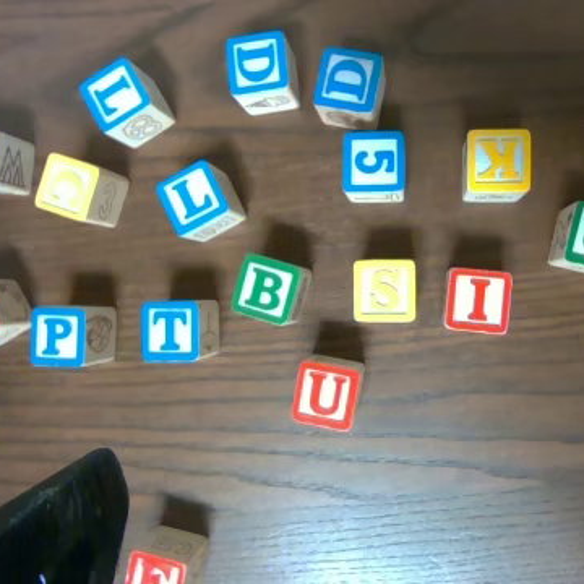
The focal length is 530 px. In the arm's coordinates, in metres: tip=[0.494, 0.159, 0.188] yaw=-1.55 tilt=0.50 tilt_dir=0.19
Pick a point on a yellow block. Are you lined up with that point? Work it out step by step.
Yellow block: pixel (383, 276)
Going straight down, the gripper lands at: (399, 377)
Error right in the image ≈ -0.007 m
Error up in the image ≈ 0.052 m
Image right, in the arm's axes = (cos(yaw), sin(yaw)) = (cos(-1.55), sin(-1.55)) = (0.021, -1.000)
Image up, in the arm's axes = (-sin(yaw), cos(yaw)) = (1.000, 0.021)
Move = error right * image right + error up * image up = -0.007 * (0.021, -1.000) + 0.052 * (1.000, 0.021) = (0.052, 0.008) m
New position = tip + move = (0.494, 0.159) + (0.052, 0.008) = (0.546, 0.167) m
Length of the move = sqrt(0.052^2 + 0.008^2) = 0.053 m
Lined up (within 0.02 m)? 0.053 >= 0.02, so no
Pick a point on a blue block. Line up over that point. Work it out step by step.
Blue block: pixel (59, 322)
Going straight down, the gripper lands at: (399, 377)
Error right in the image ≈ -0.175 m
Error up in the image ≈ 0.029 m
Image right, in the arm's axes = (cos(yaw), sin(yaw)) = (cos(-1.55), sin(-1.55)) = (0.021, -1.000)
Image up, in the arm's axes = (-sin(yaw), cos(yaw)) = (1.000, 0.021)
Move = error right * image right + error up * image up = -0.175 * (0.021, -1.000) + 0.029 * (1.000, 0.021) = (0.025, 0.176) m
New position = tip + move = (0.494, 0.159) + (0.025, 0.176) = (0.519, 0.335) m
Length of the move = sqrt(0.025^2 + 0.176^2) = 0.178 m
Lined up before moving (within 0.02 m)? 0.178 >= 0.02, so no
